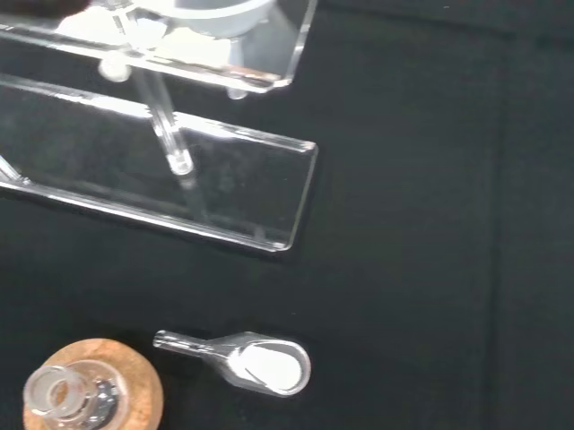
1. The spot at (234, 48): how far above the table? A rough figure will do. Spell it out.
eighteen centimetres
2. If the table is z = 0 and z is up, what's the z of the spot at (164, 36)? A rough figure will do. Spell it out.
eighteen centimetres
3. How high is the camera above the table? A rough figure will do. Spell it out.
thirty-eight centimetres
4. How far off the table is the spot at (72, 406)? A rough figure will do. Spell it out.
seven centimetres
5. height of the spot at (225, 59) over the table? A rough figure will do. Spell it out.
eighteen centimetres
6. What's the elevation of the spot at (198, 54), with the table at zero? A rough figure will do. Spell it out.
eighteen centimetres
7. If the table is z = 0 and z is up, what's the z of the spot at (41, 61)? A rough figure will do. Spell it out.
zero centimetres
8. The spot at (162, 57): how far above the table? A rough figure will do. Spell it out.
eighteen centimetres
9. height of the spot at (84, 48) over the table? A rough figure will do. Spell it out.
eighteen centimetres
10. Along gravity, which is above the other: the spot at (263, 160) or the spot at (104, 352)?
the spot at (104, 352)
